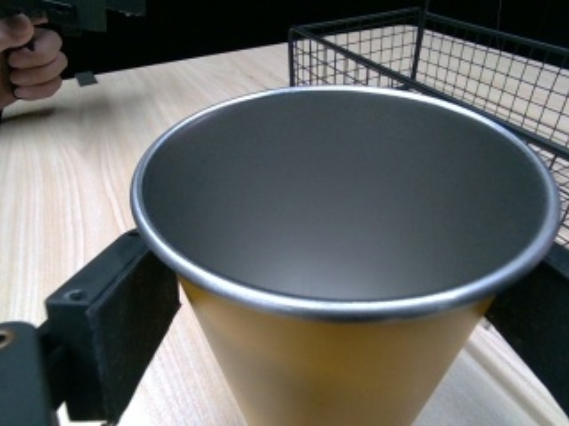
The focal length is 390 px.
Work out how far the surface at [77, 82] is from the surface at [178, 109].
About 0.171 m
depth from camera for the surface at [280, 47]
About 0.557 m
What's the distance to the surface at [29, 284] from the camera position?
About 0.210 m
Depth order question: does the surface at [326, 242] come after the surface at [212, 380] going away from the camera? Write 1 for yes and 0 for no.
0
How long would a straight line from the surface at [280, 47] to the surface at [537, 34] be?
About 1.276 m
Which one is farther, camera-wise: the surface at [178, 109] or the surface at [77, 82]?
The surface at [77, 82]
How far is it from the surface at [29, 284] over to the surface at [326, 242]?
About 0.179 m
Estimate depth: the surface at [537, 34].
About 1.356 m
